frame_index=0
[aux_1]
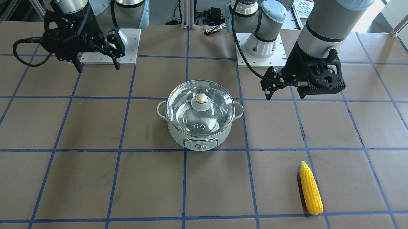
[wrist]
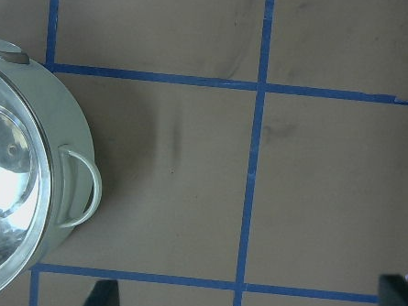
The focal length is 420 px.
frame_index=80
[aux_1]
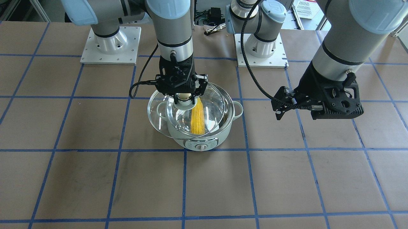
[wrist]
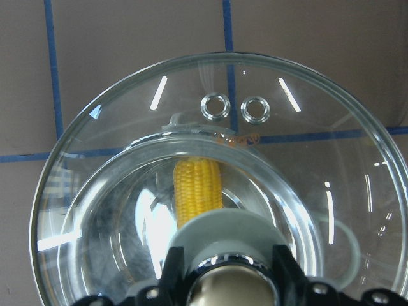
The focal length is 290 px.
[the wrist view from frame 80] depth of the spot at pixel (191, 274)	130 mm
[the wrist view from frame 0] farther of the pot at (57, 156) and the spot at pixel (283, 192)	the spot at pixel (283, 192)
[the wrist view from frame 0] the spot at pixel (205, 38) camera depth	472 mm
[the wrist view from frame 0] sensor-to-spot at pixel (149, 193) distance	500 mm
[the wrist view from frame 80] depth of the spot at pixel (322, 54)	376 mm
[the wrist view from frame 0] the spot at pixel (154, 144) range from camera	491 mm
